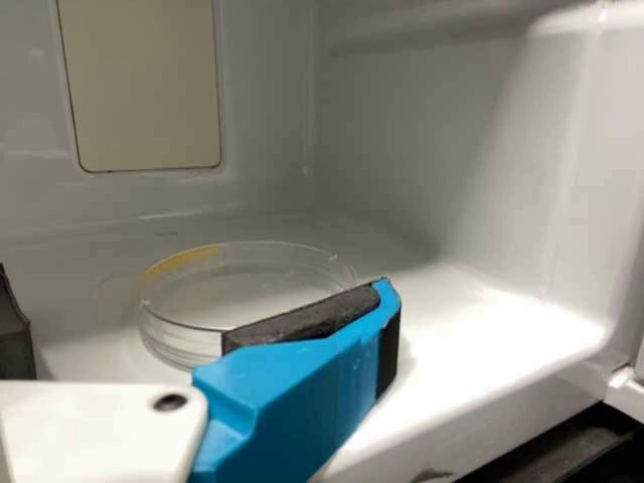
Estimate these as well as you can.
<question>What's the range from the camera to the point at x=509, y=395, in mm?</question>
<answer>Approximately 163 mm.</answer>
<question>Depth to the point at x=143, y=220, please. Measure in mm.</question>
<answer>330 mm, roughly.</answer>
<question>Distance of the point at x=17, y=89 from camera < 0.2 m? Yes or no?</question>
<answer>No</answer>
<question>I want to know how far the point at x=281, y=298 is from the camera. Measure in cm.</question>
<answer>Maybe 21.9 cm.</answer>
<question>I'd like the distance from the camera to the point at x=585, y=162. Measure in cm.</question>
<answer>About 18.4 cm from the camera.</answer>
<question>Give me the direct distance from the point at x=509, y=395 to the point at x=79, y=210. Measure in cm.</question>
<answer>Estimated: 28.2 cm.</answer>
